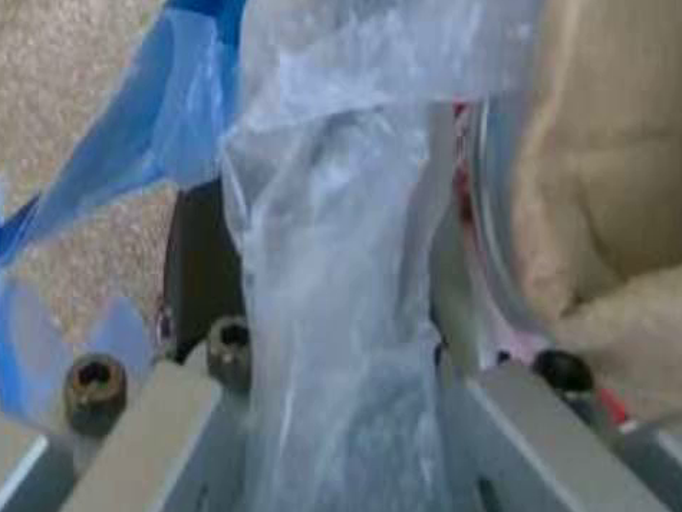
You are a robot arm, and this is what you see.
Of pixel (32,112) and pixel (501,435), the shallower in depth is pixel (501,435).
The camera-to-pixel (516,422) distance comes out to 9.0 centimetres.
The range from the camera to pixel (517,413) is 9.2 centimetres.
